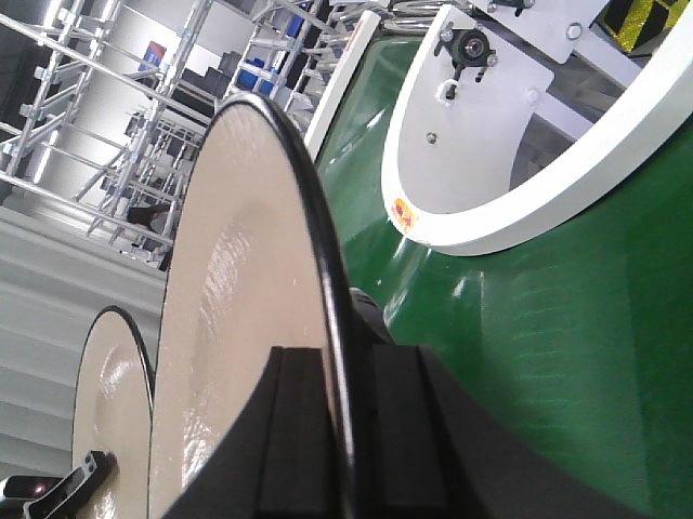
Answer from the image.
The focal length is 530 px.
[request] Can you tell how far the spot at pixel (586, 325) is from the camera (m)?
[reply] Roughly 0.418 m.
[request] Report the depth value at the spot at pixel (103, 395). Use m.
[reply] About 0.449 m from the camera.
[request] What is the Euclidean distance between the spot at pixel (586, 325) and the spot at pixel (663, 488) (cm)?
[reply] I get 12.7 cm.
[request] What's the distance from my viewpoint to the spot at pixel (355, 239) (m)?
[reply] The spot at pixel (355, 239) sits about 0.910 m away.
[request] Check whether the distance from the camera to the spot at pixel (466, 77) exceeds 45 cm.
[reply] Yes
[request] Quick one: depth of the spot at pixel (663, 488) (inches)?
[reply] The camera is 12.7 in from the spot at pixel (663, 488).
